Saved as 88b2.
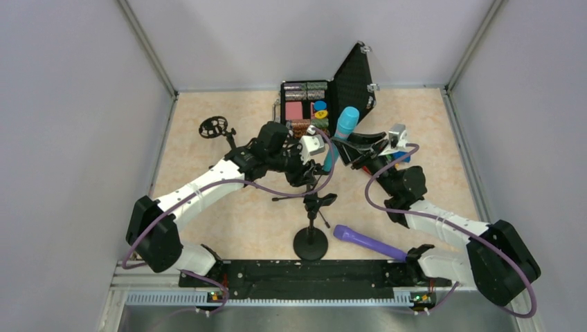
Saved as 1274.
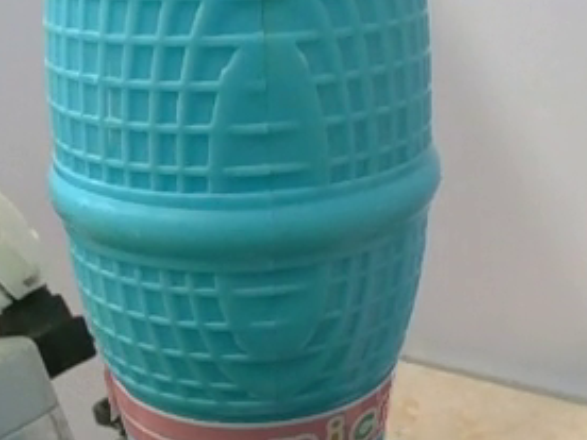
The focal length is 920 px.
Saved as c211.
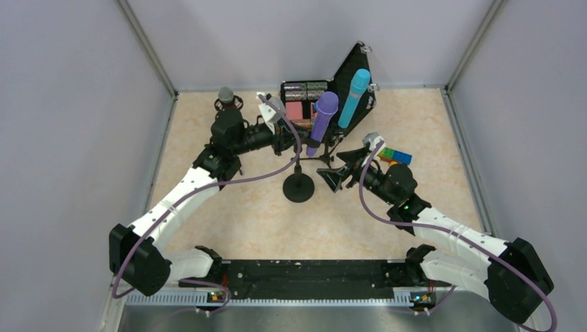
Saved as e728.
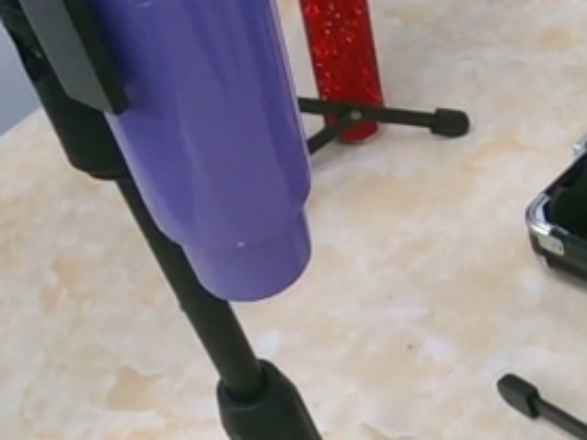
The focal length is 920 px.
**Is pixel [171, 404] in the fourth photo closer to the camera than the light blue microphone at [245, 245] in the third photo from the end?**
no

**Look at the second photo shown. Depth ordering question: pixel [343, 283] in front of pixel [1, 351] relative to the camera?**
yes

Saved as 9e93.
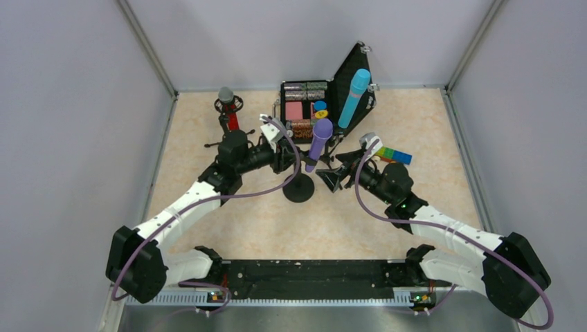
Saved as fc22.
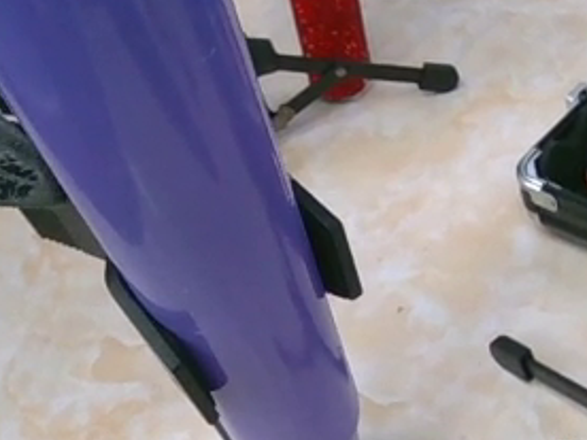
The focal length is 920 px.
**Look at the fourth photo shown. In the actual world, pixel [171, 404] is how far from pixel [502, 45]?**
0.320 m

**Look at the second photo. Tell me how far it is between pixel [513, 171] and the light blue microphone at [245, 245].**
0.681 m

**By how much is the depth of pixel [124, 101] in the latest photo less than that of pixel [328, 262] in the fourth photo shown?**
0.391 m

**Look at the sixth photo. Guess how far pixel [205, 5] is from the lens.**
0.119 m

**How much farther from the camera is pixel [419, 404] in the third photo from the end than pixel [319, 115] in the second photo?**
0.325 m

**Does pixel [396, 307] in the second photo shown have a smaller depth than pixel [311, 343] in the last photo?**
yes

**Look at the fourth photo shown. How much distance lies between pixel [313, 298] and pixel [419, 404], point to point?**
0.098 m

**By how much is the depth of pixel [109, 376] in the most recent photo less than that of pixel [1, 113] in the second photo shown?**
0.315 m

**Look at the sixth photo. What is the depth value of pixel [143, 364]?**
0.466 m

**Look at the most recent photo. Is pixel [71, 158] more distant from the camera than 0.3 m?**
no

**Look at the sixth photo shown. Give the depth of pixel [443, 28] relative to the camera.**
0.586 m

